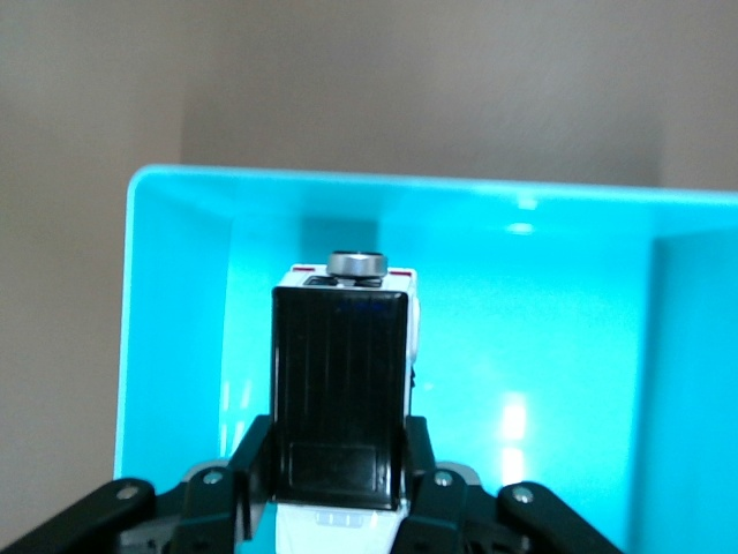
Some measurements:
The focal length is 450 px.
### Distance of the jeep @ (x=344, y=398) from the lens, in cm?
approximately 13.4 cm

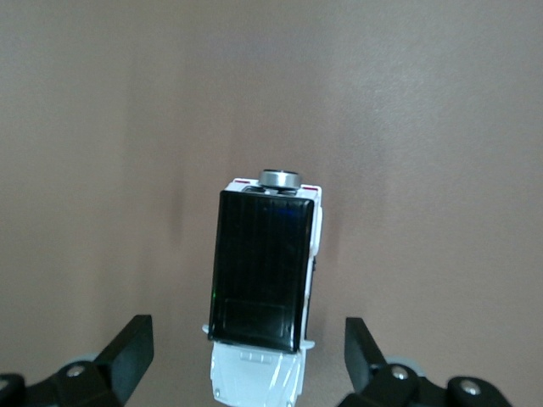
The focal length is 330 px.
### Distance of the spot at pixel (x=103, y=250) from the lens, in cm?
approximately 20.7 cm

